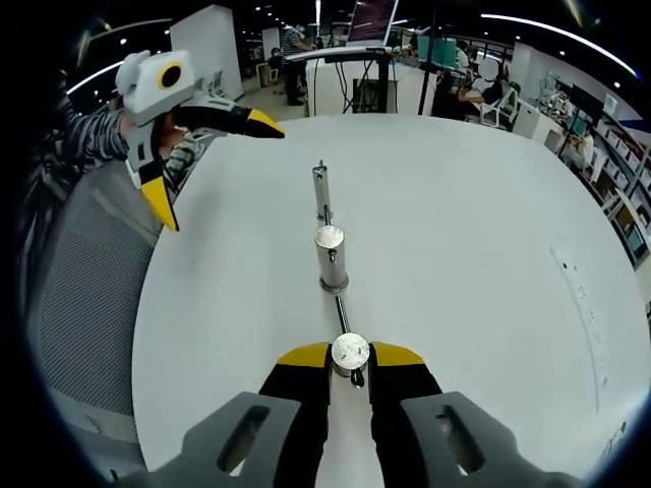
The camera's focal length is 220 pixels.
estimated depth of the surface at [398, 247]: 8 in
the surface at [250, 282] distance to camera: 8 in
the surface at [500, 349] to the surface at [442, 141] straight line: 15 in
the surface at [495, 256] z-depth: 8 in
